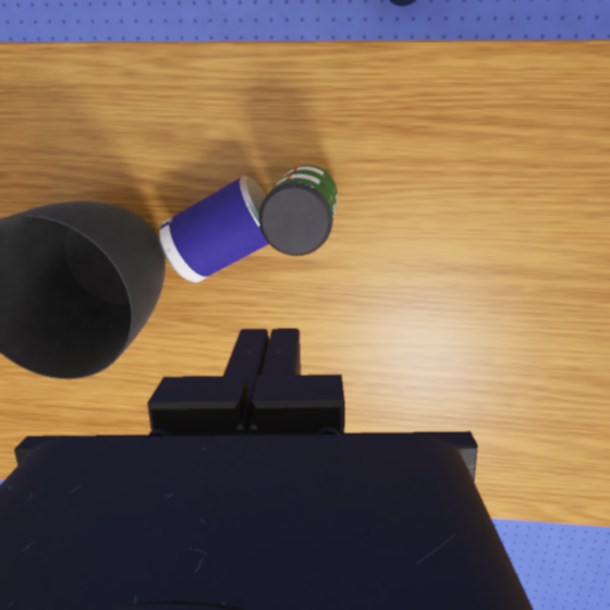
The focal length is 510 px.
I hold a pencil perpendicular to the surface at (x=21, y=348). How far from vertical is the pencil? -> 89 degrees
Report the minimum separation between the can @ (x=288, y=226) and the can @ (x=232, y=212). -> 7 mm
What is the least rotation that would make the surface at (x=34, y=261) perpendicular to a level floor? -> 12 degrees
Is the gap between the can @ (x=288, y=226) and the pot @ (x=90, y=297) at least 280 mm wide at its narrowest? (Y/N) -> N
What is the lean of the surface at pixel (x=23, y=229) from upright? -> 7 degrees
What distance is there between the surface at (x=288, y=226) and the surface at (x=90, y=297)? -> 309 mm
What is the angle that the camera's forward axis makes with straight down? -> 24 degrees
